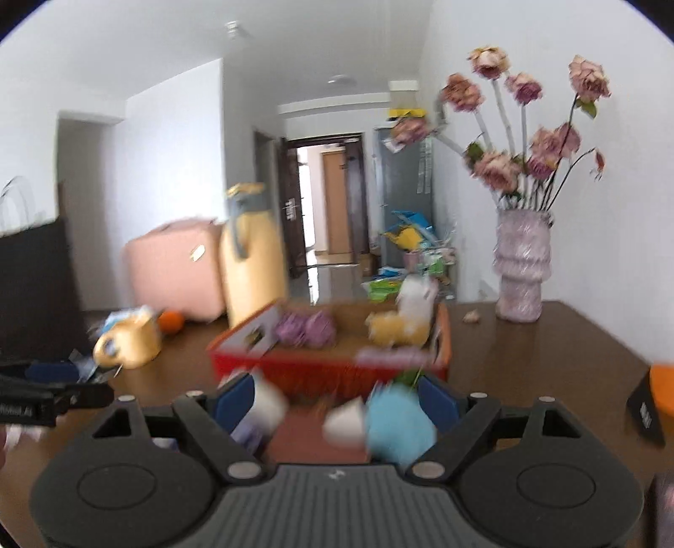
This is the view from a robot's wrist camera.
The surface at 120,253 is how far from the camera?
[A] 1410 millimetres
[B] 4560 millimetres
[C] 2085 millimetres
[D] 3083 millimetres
[D] 3083 millimetres

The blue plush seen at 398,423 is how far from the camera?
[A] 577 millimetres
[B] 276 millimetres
[B] 276 millimetres

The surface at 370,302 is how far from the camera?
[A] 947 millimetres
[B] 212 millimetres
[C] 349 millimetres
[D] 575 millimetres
[D] 575 millimetres

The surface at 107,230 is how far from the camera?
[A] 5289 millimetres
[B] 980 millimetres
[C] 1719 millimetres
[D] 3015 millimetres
[D] 3015 millimetres

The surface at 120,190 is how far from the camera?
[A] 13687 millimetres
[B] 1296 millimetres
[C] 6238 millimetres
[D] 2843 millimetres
[D] 2843 millimetres

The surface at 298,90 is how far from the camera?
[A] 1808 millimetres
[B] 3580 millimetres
[B] 3580 millimetres

